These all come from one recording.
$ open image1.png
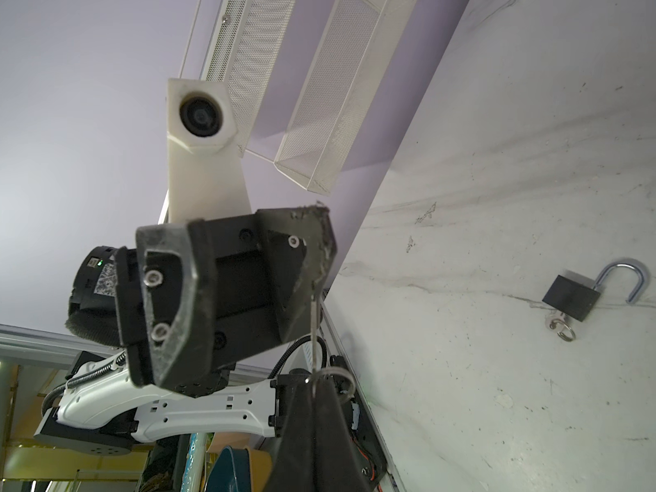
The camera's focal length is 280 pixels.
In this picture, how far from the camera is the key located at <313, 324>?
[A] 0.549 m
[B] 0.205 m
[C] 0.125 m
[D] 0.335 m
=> C
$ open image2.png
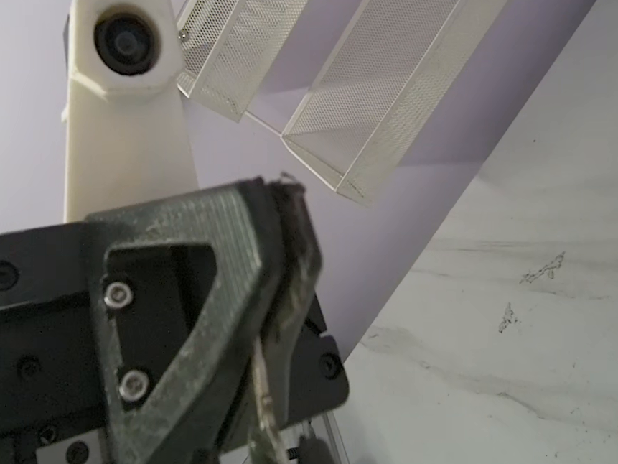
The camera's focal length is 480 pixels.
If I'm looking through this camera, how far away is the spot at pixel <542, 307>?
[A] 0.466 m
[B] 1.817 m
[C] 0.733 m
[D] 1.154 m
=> A
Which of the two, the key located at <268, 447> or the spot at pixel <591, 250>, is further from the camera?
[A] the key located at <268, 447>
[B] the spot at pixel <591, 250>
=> B
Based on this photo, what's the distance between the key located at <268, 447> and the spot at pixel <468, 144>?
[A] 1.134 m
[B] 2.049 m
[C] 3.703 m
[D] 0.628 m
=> D
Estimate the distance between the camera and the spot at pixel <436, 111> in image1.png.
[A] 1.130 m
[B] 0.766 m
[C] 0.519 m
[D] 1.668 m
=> C
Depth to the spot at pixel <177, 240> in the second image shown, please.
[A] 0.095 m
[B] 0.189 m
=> A
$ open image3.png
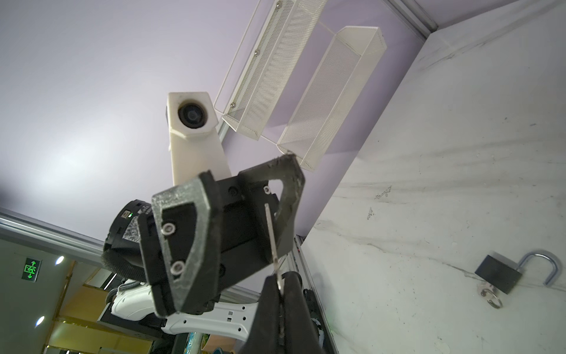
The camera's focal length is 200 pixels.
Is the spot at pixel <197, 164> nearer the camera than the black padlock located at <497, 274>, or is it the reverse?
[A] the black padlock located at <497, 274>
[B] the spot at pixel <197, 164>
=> B
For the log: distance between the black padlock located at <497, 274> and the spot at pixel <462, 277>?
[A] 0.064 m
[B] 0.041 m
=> B
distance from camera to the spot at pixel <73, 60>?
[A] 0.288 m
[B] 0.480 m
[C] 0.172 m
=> B
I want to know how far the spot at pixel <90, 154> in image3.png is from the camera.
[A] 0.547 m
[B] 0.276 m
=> A
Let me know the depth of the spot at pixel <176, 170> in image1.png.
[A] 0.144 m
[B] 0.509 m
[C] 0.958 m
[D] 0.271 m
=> A
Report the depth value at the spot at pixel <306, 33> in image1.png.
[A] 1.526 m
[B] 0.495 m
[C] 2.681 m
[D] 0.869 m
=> B
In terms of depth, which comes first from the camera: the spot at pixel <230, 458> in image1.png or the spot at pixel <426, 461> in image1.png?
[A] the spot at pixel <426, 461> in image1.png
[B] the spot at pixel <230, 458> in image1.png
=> A
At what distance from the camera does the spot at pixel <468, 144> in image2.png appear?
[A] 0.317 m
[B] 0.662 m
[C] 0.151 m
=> B
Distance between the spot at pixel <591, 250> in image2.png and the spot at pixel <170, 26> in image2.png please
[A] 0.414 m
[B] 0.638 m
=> A
